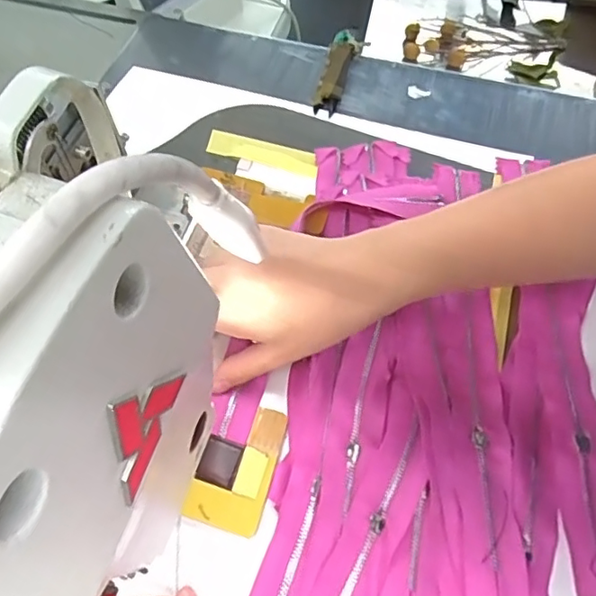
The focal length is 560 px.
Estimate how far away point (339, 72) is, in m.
0.505
